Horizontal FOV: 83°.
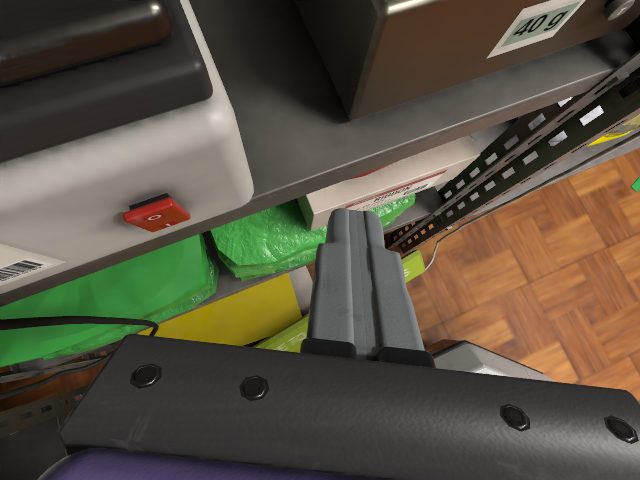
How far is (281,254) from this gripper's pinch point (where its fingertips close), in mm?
376

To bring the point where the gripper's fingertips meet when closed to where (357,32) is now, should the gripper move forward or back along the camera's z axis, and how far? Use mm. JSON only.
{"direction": "forward", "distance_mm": 43}

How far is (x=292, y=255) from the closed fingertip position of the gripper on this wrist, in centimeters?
39.0

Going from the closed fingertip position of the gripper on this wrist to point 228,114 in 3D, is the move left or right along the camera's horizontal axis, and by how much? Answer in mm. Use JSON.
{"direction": "left", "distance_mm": 49}

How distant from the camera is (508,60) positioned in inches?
10.36

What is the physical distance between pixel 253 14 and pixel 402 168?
25.5 cm

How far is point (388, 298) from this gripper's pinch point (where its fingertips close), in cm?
5.8

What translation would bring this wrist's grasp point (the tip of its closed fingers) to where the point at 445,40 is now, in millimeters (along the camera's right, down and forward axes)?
(59, -114, 53)

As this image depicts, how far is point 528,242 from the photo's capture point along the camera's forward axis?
108.3 centimetres

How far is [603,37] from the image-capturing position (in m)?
0.306

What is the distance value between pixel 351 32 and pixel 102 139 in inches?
5.67

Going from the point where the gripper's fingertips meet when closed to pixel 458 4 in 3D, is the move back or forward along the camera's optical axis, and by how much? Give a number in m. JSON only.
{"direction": "forward", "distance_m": 0.028}

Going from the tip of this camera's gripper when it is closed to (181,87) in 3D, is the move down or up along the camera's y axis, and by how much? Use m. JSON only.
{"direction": "up", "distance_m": 0.052}

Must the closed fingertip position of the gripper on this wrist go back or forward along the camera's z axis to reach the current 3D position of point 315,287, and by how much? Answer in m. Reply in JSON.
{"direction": "back", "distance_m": 0.054}

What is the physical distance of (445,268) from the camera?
104.4cm

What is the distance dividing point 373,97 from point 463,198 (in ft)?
1.571

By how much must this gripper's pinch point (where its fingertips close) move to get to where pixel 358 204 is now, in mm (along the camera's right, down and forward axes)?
(38, -47, 325)

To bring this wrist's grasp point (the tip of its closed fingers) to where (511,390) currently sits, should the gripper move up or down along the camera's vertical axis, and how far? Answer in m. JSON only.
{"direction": "down", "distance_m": 0.027}

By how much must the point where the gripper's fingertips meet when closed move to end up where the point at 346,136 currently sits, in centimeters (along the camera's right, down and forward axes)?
(0.7, -7.6, 11.3)

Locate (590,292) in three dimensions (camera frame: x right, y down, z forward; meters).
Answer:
(0.797, 0.155, 1.063)
